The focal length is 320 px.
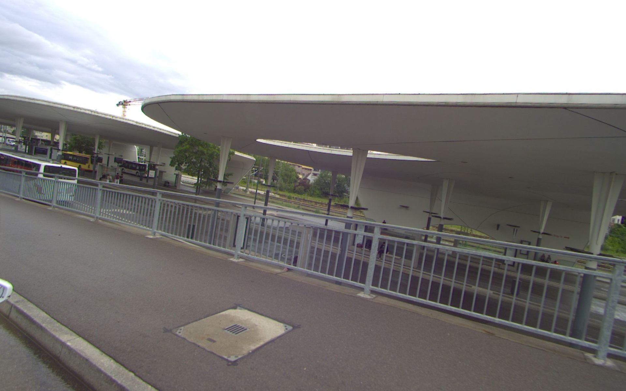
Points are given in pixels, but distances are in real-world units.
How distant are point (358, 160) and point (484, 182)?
10.6m

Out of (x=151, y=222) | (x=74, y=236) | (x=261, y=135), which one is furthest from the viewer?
(x=261, y=135)

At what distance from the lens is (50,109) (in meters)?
26.9

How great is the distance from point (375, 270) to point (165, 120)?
53.4 feet

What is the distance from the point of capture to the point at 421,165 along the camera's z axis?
21739 millimetres

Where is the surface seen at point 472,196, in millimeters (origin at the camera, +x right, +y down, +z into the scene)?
(19713, -873, 40164)

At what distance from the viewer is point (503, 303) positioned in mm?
18838

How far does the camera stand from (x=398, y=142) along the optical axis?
40.0 ft

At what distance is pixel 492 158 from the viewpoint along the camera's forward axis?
11949 mm

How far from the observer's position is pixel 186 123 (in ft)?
59.7

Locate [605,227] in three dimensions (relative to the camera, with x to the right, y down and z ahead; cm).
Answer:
(986, 77, 1089)

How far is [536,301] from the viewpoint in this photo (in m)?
19.9

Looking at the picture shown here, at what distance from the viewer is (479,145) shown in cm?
1051

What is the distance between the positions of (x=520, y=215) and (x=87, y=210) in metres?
42.4

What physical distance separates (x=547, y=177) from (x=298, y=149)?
1690 centimetres

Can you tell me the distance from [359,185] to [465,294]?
33.0 feet

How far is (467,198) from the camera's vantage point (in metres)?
40.8

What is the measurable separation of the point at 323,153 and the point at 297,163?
28.1 ft

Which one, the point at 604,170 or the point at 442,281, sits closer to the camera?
the point at 604,170

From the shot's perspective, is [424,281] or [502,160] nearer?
[502,160]

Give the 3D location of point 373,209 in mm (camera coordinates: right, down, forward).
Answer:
(8724, 681, 47702)

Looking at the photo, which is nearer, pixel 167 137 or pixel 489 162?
pixel 489 162

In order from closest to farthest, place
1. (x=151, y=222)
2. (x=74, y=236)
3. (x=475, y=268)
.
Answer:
(x=74, y=236) < (x=151, y=222) < (x=475, y=268)
